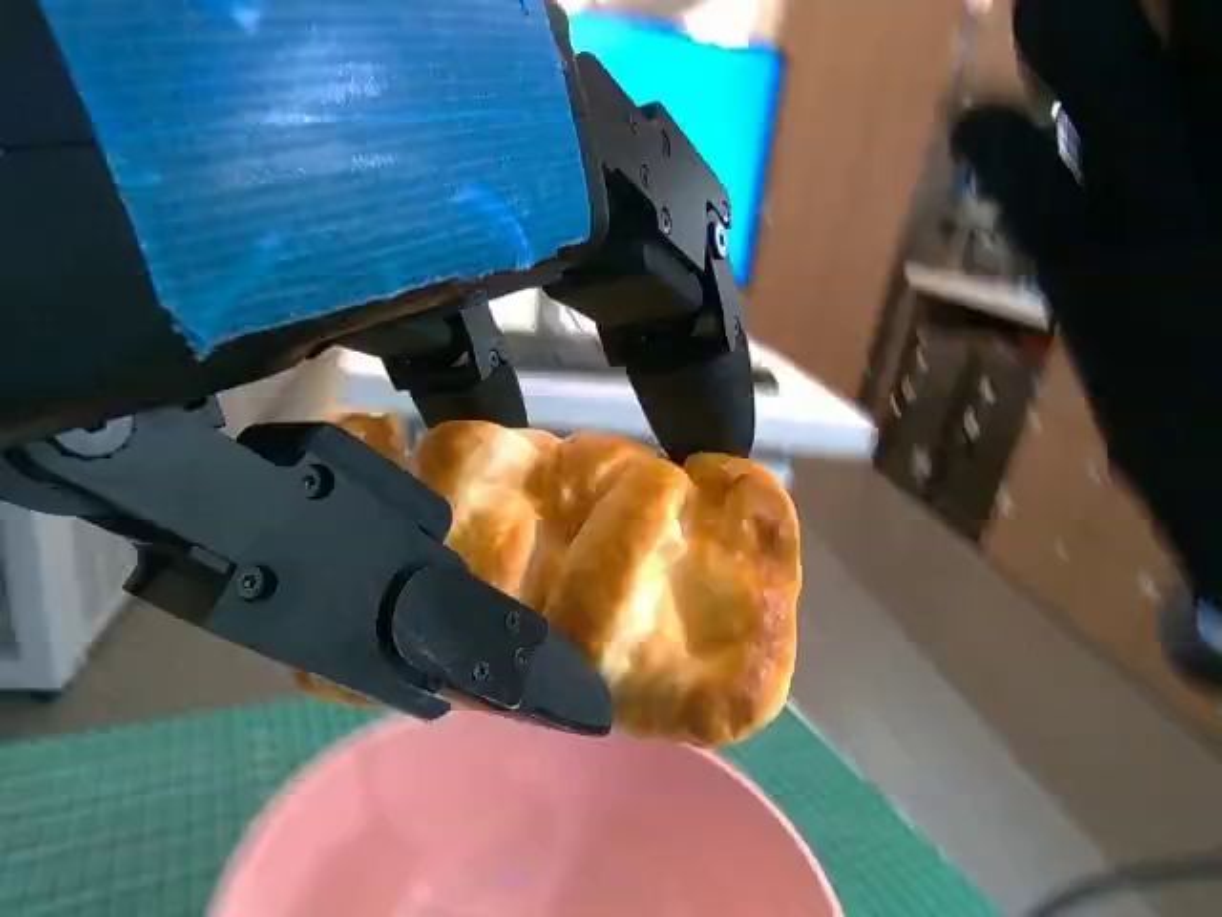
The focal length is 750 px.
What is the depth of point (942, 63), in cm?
306.2
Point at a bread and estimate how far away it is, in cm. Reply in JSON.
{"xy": [711, 553], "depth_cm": 14.8}
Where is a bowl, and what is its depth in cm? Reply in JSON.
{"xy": [464, 812], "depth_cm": 31.0}
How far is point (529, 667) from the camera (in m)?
0.116
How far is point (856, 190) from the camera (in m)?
3.281
